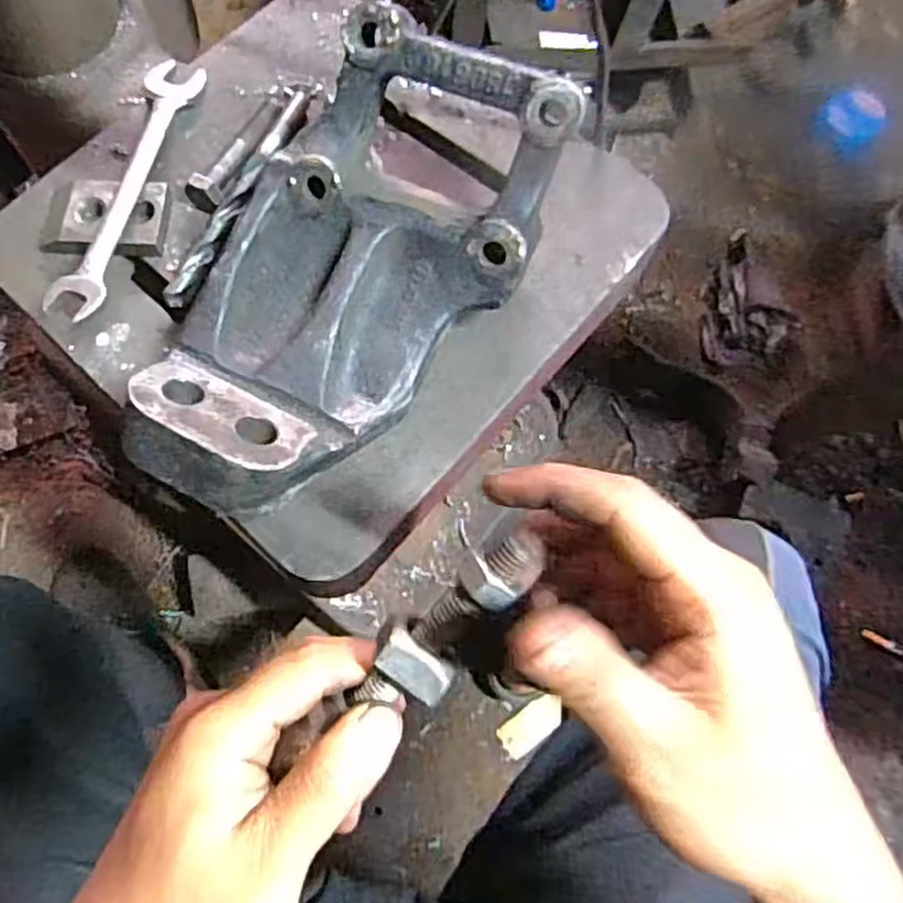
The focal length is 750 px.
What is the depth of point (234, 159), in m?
0.44
